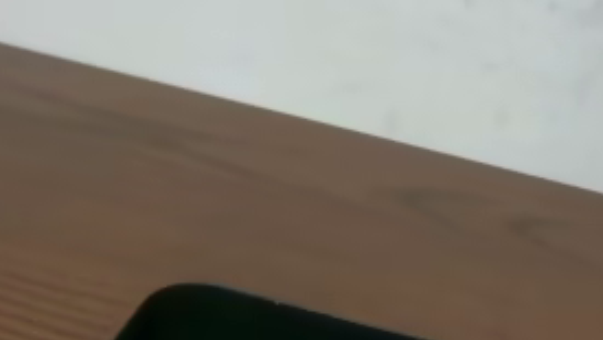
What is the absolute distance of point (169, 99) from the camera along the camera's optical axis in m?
0.620

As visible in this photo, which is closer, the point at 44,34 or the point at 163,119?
the point at 163,119

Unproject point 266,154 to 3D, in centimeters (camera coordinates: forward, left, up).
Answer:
(55.6, 2.5, 1.1)

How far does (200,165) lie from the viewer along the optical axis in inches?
20.71

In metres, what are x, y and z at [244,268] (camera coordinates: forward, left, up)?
(0.420, 0.032, -0.058)

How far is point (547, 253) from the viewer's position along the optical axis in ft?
1.592

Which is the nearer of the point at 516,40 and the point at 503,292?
the point at 503,292

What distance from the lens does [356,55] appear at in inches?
23.32

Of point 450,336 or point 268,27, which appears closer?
point 450,336

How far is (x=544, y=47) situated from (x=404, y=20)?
0.368 ft

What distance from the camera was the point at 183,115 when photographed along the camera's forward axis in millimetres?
593

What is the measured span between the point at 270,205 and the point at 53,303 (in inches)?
6.43

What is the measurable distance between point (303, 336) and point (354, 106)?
319mm

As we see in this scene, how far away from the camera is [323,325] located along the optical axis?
318 mm

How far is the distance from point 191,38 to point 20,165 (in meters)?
0.192

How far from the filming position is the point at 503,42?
55.9cm

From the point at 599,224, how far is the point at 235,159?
285mm

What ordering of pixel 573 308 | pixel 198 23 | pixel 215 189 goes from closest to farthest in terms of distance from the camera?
pixel 573 308 → pixel 215 189 → pixel 198 23

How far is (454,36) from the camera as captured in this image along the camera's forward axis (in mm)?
567

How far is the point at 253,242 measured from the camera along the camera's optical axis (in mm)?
445

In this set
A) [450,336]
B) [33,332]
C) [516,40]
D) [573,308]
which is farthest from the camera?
[516,40]

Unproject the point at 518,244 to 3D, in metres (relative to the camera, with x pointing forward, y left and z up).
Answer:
(0.492, -0.155, -0.053)

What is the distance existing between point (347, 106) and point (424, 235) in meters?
0.168
